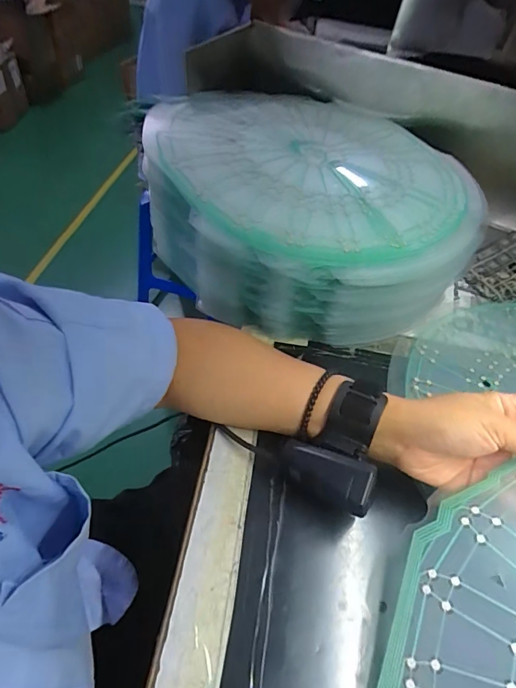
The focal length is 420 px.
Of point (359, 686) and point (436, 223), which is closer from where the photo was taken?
point (359, 686)

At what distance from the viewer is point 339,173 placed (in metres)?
0.432

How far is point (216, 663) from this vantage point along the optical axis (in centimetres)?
25.5

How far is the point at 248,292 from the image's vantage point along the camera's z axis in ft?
1.316

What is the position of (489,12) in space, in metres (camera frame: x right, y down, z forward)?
(0.523, -0.749, 0.939)

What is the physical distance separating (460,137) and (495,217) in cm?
12.4

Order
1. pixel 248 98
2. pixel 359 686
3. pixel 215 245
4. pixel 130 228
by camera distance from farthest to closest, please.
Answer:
pixel 130 228 > pixel 248 98 > pixel 215 245 > pixel 359 686

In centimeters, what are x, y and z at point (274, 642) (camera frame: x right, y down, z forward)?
(1.1, 18.9, 26.3)

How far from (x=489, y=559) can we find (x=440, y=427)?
0.085m

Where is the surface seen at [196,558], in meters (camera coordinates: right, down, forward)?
(-0.043, 0.151, 0.293)

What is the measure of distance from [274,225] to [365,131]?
0.844 feet

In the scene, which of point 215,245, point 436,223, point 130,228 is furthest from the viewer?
point 130,228

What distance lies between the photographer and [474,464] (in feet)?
1.002

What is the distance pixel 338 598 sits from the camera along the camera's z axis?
284mm

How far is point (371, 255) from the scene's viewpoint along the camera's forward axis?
379 millimetres

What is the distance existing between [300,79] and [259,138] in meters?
0.181

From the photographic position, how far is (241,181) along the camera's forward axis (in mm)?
412

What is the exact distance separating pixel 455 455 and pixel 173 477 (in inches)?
19.07

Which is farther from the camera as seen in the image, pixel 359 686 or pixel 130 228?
pixel 130 228

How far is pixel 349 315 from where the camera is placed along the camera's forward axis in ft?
1.318

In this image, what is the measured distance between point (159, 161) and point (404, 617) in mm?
427

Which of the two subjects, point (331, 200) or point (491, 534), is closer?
point (491, 534)

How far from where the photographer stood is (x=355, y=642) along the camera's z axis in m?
0.268
